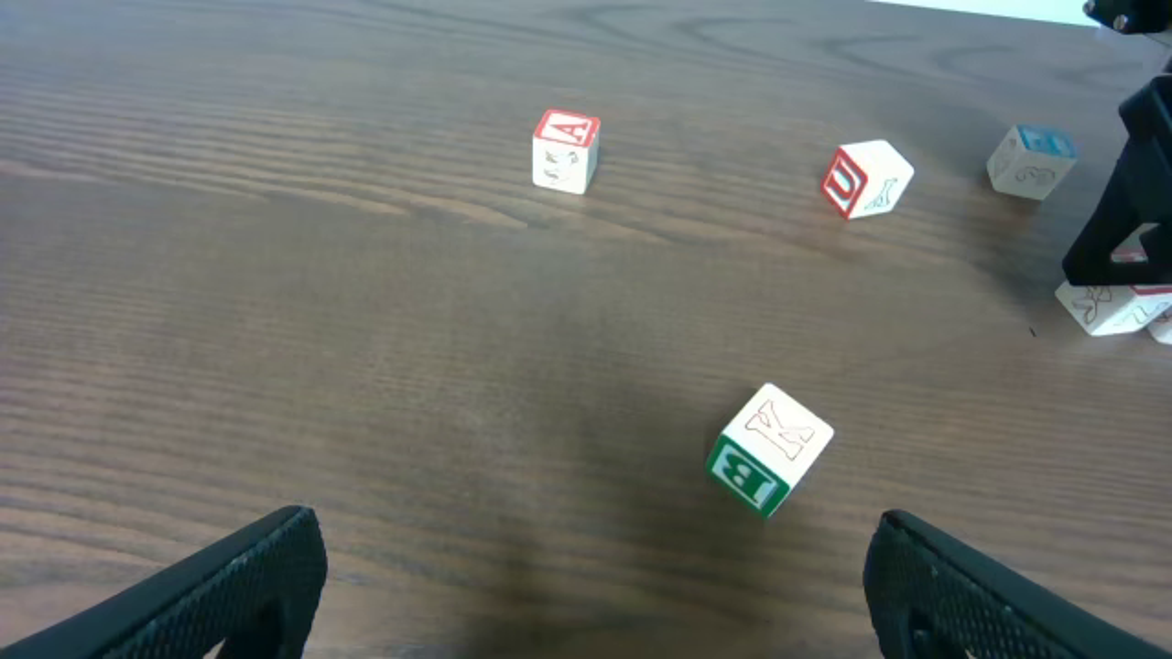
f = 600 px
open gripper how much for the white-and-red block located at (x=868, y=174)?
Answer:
4.2 cm.
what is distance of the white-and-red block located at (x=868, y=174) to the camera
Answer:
31.0 cm.
